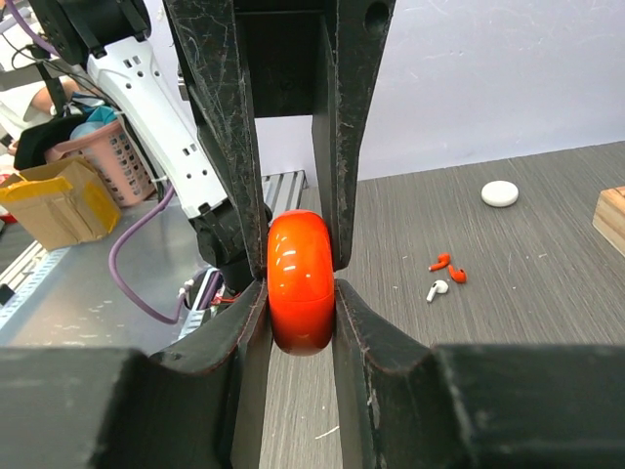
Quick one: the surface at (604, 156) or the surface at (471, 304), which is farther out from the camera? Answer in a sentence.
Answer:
Measured from the camera, the farther of the surface at (471, 304) and the surface at (604, 156) is the surface at (604, 156).
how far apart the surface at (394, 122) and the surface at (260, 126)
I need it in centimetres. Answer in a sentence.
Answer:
distance from the surface at (394, 122) to the surface at (260, 126) is roughly 25.1 centimetres
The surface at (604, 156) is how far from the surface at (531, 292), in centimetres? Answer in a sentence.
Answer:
Measured point to point, the surface at (531, 292) and the surface at (604, 156) are 32.2 centimetres apart.
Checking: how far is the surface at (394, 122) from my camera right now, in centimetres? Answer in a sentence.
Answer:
The surface at (394, 122) appears at a camera distance of 69.5 centimetres.
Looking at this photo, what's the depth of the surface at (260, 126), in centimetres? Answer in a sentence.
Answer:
Measured from the camera, the surface at (260, 126) is 73.6 centimetres away.
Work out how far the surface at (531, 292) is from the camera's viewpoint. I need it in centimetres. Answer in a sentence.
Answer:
The distance between the lens and the surface at (531, 292) is 43.1 centimetres.
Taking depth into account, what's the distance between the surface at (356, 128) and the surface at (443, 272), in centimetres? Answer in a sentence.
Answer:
The surface at (356, 128) and the surface at (443, 272) sit about 40.4 centimetres from each other.
